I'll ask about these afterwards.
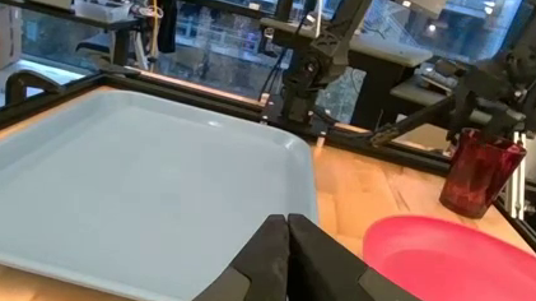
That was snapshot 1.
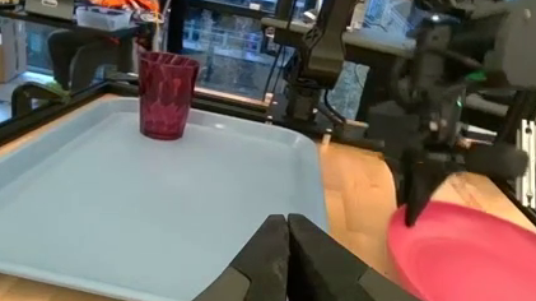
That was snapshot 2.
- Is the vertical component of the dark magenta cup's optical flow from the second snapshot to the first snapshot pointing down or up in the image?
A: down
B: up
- A: down
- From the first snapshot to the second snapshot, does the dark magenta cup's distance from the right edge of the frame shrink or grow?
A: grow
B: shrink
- A: grow
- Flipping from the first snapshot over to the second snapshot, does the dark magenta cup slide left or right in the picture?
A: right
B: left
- B: left
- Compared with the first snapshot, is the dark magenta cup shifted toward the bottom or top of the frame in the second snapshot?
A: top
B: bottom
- A: top
